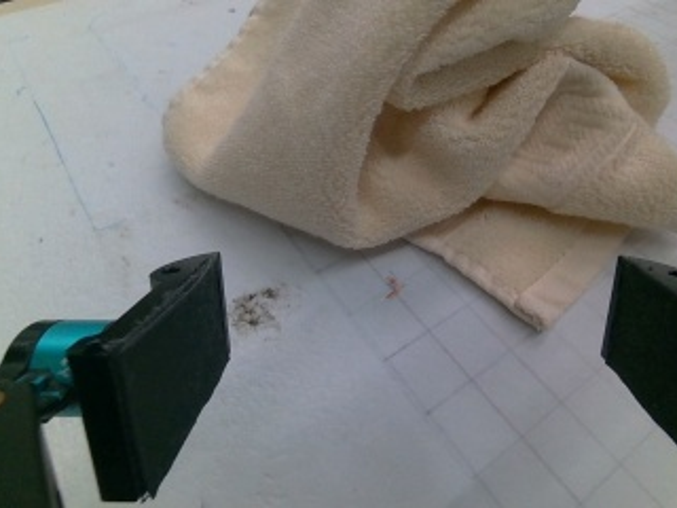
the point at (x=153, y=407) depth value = 72 mm
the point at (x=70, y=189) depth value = 230 mm
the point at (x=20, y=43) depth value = 326 mm
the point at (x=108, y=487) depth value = 67 mm
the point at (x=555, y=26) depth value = 152 mm
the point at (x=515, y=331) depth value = 170 mm
